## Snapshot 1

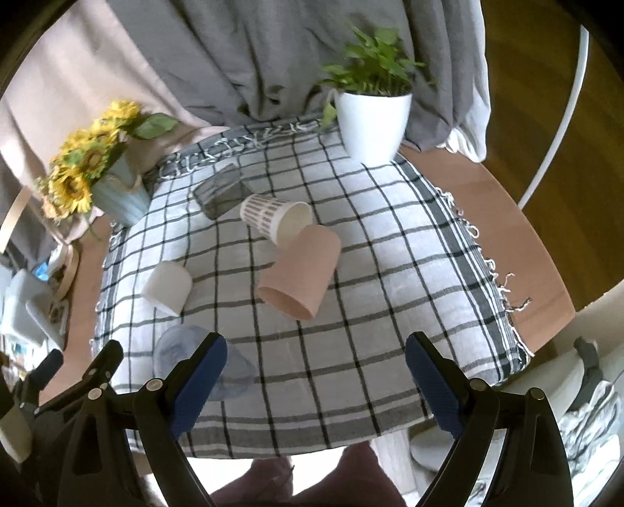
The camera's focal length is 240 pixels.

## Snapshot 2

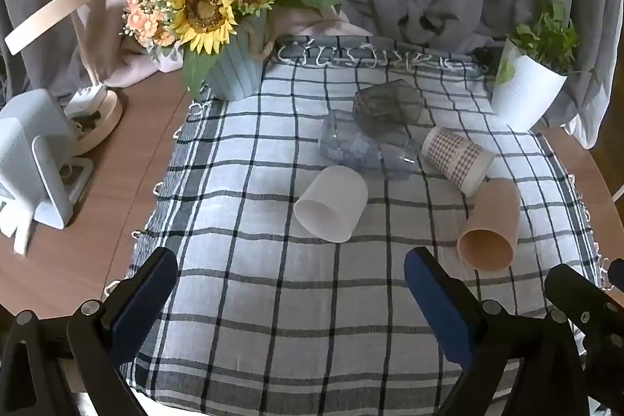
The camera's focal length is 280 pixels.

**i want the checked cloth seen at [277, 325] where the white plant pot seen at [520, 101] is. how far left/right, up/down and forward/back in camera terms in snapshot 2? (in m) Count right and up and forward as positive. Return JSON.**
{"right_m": 0.432, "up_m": 0.284, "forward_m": 0.112}

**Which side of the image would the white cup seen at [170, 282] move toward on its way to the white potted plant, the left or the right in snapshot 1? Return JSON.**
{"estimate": "right"}

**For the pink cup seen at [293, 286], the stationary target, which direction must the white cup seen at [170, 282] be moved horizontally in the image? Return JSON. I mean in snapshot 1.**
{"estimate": "right"}

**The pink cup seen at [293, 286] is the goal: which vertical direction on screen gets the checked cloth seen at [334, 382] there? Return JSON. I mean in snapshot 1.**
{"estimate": "up"}

